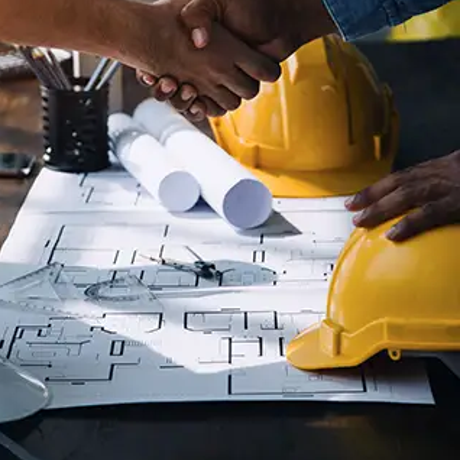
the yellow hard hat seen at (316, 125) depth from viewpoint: 248cm.
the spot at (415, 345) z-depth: 192cm.
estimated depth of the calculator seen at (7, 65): 294cm.
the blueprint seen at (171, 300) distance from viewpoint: 210cm.
